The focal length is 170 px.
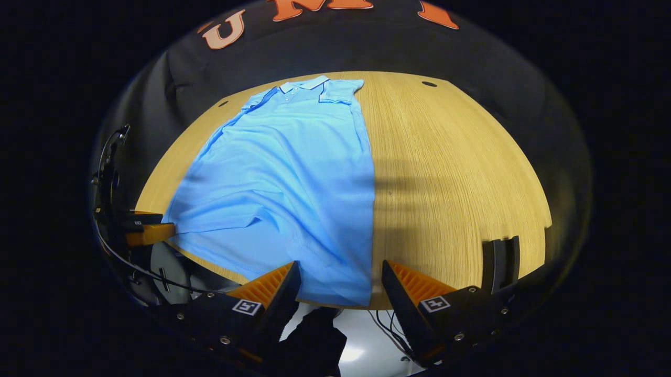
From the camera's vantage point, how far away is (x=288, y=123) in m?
0.287

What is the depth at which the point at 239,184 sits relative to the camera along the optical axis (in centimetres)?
21.0

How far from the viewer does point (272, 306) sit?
0.239ft

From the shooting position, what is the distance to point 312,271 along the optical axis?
13.9 cm

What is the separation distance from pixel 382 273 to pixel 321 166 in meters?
0.159

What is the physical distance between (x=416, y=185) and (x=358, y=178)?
2.76 inches

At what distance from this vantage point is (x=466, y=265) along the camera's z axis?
0.399ft

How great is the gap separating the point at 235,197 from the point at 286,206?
0.075 m

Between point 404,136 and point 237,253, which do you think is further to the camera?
point 404,136

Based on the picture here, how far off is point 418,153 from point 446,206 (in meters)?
0.095

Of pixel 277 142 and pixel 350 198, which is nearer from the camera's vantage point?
pixel 350 198

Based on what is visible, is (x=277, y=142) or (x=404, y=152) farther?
(x=277, y=142)

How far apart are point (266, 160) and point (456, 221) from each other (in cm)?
26.6

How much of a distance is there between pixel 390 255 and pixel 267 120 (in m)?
0.354

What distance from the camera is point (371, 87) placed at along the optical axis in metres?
0.363

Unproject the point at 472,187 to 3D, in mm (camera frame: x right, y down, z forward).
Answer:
(179, -8, 170)

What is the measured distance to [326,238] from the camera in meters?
0.157

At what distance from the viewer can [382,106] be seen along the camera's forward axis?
29.4 centimetres

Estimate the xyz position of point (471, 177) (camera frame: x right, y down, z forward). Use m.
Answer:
(0.187, -0.025, 0.178)

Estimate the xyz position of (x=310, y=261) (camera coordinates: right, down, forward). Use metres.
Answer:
(-0.025, 0.072, 0.144)

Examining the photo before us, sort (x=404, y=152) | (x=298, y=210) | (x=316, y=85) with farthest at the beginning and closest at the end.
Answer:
(x=316, y=85) > (x=404, y=152) > (x=298, y=210)

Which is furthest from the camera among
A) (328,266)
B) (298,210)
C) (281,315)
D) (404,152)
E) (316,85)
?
(316,85)

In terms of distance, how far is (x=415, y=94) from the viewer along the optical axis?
32.6cm
